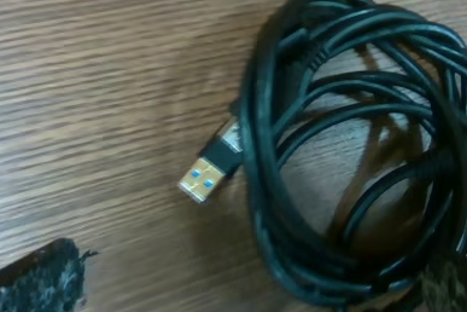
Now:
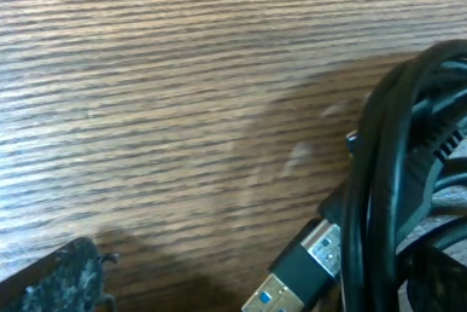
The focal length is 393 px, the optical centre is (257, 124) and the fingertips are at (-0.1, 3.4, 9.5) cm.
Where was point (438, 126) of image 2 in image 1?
[312, 47]
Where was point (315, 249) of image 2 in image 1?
[227, 135]
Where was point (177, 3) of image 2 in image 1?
out of view
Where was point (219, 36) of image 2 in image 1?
out of view
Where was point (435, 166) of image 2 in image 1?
[307, 73]
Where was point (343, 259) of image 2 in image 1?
[241, 136]
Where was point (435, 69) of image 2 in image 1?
[304, 6]
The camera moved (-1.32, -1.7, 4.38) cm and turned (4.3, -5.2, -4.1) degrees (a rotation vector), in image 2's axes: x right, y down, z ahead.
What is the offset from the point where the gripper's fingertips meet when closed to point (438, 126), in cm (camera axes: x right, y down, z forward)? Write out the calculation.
In image 1: (312, 47)
Lens distortion: small
Without the rotation = (312, 47) rotated by (-4.3, 5.2, 4.1) degrees = (352, 82)
Parallax in x = 352 − 438 = -86 px
Pixels from centre = 352 − 257 = 95 px
Depth = (focal length × move right − pixels from centre × move ahead) ÷ parallax = (393 × (-1.32) − 95 × 4.38) ÷ (-86) = (-518.76 − 416.1) ÷ (-86) = -934.86 ÷ (-86) = 10.9 cm
Right of the camera = (x − centre x) × depth ÷ focal length = (438 − 257) × 10.9 ÷ 393 = 5.0 cm
Down from the camera = (y − centre y) × depth ÷ focal length = (126 − 124) × 10.9 ÷ 393 = 0.1 cm
Offset = (right, down, depth) − fingertips = (5.0, 0.1, 10.9) − (-0.1, 3.4, 9.5) = (5.1, -3.3, 1.4) cm
Would closing now pinch that exact spot? no
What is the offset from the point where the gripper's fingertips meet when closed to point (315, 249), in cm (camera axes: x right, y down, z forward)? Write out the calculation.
In image 1: (227, 135)
Lens distortion: small
Without the rotation = (227, 135) rotated by (-4.3, 5.2, 4.1) degrees = (261, 164)
Parallax in y = 164 − 249 = -85 px
Pixels from centre = 164 − 124 = 40 px
Depth = (focal length × move down − pixels from centre × move ahead) ÷ parallax = (393 × (-1.7) − 40 × 4.38) ÷ (-85) = (-668.1 − 175.2) ÷ (-85) = -843.3 ÷ (-85) = 9.9 cm
Right of the camera = (x − centre x) × depth ÷ focal length = (315 − 257) × 9.9 ÷ 393 = 1.5 cm
Down from the camera = (y − centre y) × depth ÷ focal length = (249 − 124) × 9.9 ÷ 393 = 3.1 cm
Offset = (right, down, depth) − fingertips = (1.5, 3.1, 9.9) − (-0.1, 3.4, 9.5) = (1.6, -0.3, 0.4) cm
Would closing now pinch that exact spot? yes
